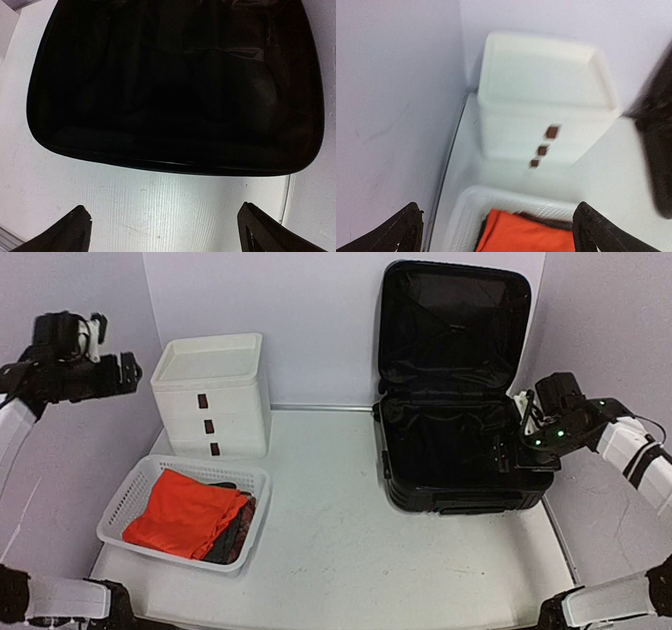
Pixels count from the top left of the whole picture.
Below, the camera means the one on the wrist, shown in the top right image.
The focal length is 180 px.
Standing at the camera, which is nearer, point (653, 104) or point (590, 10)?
point (590, 10)

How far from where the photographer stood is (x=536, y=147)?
385 millimetres

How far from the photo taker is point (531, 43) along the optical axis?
40.5 cm

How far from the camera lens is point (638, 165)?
1.721ft

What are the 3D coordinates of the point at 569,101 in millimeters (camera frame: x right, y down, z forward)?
(135, -43, 333)

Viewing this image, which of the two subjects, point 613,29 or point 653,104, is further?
point 653,104

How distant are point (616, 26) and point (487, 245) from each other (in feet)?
2.129

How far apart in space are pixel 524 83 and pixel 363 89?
0.292 m

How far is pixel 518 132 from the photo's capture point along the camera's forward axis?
1.129 feet

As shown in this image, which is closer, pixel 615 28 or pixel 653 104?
pixel 615 28

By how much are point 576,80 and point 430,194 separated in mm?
456

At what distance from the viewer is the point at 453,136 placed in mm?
562

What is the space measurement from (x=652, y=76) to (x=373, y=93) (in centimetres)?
80.0

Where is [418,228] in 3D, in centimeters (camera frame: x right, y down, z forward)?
(-4.8, 6.3, 8.7)

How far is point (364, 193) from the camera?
0.183m

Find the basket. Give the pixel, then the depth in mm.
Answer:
[467,202], 391 mm

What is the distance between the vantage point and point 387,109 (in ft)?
0.759

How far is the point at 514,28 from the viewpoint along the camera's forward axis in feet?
1.482
